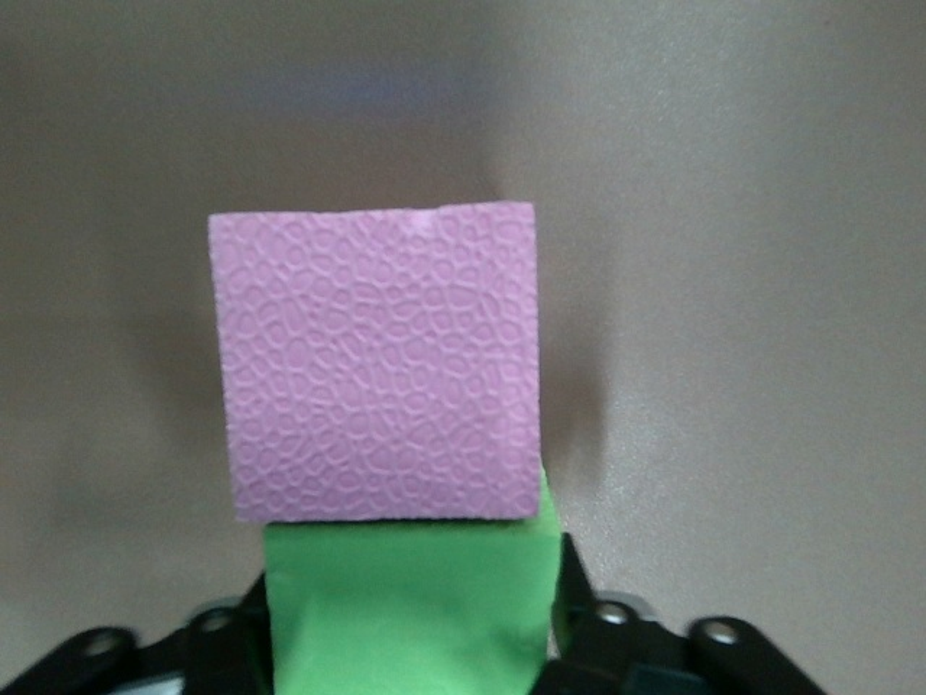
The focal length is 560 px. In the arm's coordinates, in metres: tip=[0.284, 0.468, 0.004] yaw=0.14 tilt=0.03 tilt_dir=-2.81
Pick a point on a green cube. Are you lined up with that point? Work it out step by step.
Green cube: at (414, 595)
Spot straight below the gripper: (429, 553)
Offset right in the image ~ 0.003 m
Offset up in the image ~ 0.019 m (measured in the arm's xy plane; from this camera angle, the point appears below the landing spot)
Image right, in the arm's axes = (cos(yaw), sin(yaw)) = (cos(0.14), sin(0.14)) = (0.990, 0.140)
Image up, in the arm's axes = (-sin(yaw), cos(yaw)) = (-0.140, 0.990)
Move = offset right * image right + offset up * image up = 0.003 * (0.990, 0.140) + 0.019 * (-0.140, 0.990) = (0.000, 0.019) m
New position = tip + move = (0.284, 0.468) + (0.000, 0.019) = (0.284, 0.487) m
Distance to move = sqrt(0.000**2 + 0.019**2) = 0.019 m
Lined up (within 0.02 m)? 0.019 < 0.02, so yes
